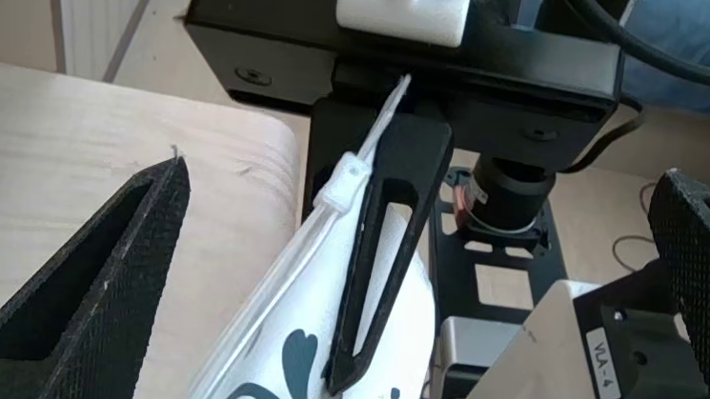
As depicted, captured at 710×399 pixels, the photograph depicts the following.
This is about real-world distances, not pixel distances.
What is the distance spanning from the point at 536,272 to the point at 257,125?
1.127ft

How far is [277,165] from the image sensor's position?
468 millimetres

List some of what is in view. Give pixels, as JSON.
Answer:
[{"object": "bag", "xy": [294, 385]}]

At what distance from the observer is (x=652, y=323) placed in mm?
314

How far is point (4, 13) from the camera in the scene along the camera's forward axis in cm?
44.5

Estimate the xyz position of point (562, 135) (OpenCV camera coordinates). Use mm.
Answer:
(59, -18, 175)

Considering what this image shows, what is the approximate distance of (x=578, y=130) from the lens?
0.559 ft

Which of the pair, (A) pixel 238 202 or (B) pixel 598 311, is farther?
(A) pixel 238 202

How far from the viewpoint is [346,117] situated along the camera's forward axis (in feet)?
0.56

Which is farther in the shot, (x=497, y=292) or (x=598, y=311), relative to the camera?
(x=497, y=292)

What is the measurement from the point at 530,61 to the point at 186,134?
0.35 m

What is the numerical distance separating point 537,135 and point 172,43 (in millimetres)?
2053

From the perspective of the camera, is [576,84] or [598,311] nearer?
[576,84]

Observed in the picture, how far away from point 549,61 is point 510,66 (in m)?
0.01

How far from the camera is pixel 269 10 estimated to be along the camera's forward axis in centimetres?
17.2

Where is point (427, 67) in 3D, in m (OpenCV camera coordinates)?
(0.020, -0.036, 0.167)

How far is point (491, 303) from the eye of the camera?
2.038ft

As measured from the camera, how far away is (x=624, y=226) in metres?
1.81
